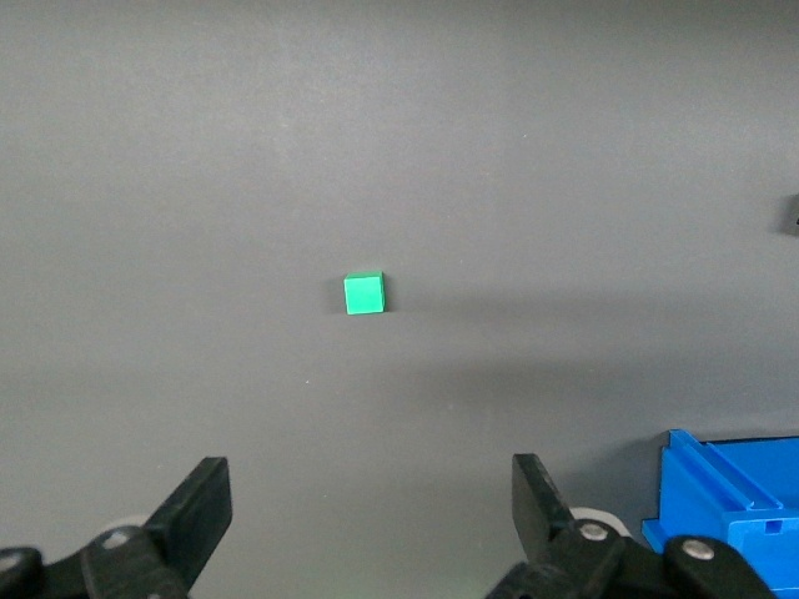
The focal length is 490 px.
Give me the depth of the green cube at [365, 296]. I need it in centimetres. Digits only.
47.3
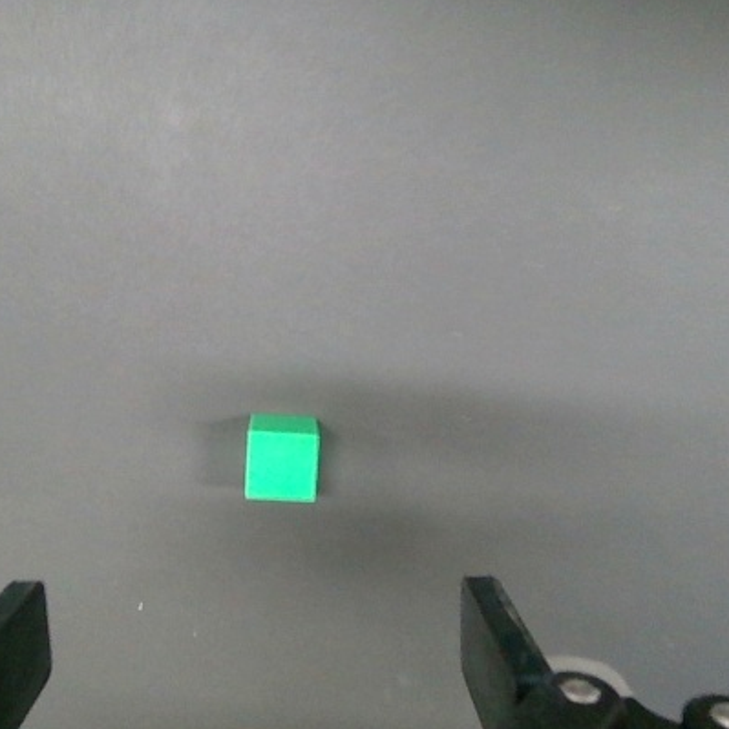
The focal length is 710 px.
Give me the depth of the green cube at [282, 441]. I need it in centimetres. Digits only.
34.8
